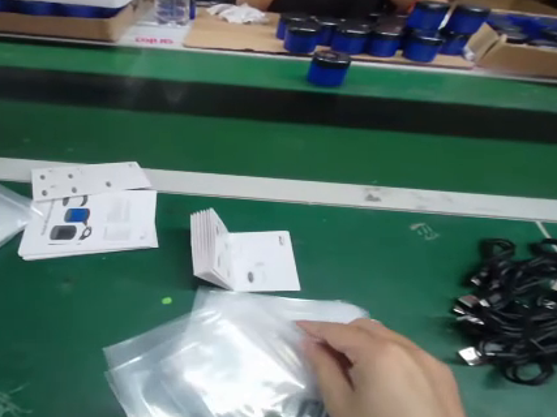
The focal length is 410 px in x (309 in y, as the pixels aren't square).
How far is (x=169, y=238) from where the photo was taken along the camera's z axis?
34.8 cm

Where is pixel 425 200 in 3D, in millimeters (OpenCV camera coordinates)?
(149, -12, 445)

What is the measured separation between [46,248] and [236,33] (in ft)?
2.18

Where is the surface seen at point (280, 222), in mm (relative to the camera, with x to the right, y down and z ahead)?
(0, 17, 383)

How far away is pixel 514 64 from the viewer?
0.73m

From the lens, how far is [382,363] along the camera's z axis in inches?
8.43

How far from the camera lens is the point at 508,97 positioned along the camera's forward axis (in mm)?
716

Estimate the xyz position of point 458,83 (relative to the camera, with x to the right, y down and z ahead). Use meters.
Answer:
(0.302, -0.285, 0.729)

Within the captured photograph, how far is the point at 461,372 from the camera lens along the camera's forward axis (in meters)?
0.31

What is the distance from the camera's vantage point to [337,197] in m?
0.42

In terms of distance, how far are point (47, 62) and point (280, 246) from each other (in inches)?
24.67

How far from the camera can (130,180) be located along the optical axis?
0.38 meters

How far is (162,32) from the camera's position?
725 mm

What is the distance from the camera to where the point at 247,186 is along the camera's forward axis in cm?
40.8

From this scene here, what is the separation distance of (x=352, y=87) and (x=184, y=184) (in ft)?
1.36
